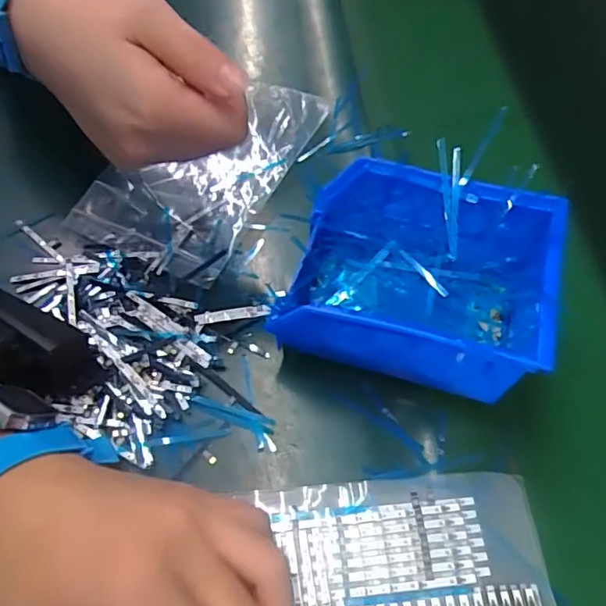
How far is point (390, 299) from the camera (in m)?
0.273
